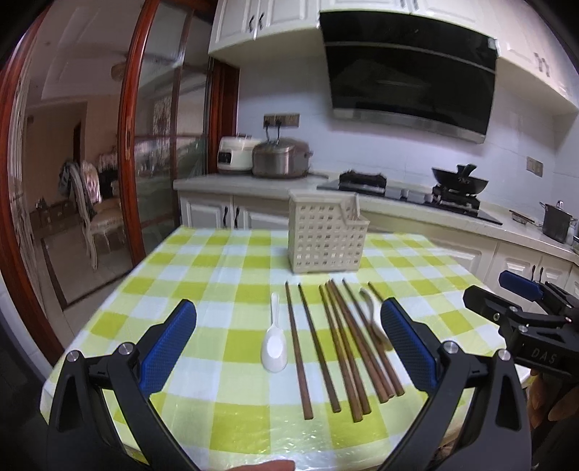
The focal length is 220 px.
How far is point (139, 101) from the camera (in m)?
0.82
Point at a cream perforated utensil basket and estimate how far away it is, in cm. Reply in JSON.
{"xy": [328, 231], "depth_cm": 40.2}
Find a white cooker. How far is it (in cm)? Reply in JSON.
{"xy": [234, 157], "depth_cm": 117.0}
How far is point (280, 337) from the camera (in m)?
0.25
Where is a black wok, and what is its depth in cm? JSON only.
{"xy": [461, 182], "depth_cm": 69.4}
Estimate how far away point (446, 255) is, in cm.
53.5
